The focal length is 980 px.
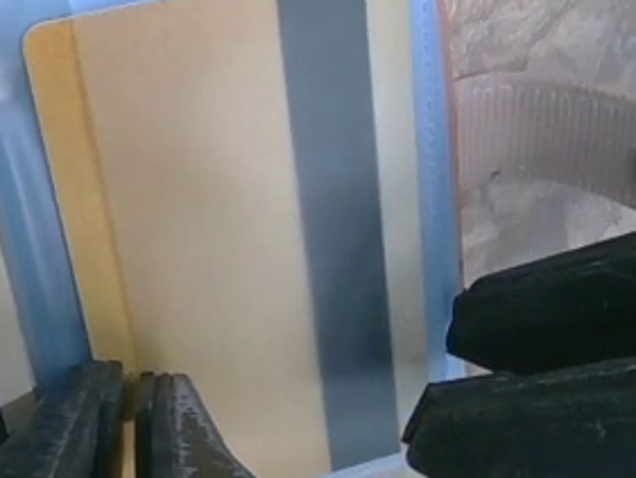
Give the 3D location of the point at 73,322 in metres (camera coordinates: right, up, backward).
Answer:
(-0.035, -0.012, -0.134)

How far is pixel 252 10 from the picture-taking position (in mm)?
131

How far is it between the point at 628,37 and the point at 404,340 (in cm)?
9.0

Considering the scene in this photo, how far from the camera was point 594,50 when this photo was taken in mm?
207

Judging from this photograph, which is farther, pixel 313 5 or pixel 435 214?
pixel 435 214

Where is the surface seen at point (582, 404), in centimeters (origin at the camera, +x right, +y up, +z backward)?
(3.3, -2.1, -13.0)

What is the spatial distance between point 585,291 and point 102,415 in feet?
0.264

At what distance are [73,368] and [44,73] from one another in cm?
4.2

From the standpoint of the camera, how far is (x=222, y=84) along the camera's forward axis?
0.436 feet

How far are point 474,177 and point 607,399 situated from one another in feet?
0.241

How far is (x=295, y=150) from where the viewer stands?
0.143 meters

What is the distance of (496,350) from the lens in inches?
6.72

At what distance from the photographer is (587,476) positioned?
13.4 centimetres

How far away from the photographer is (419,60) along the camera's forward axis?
0.487 ft

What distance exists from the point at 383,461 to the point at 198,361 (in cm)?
4.3

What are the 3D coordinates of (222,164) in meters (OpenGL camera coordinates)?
(-0.014, 0.011, -0.137)

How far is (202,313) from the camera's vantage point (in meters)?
0.145

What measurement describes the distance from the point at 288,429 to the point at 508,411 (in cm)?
4.0

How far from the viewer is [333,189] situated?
0.487 feet
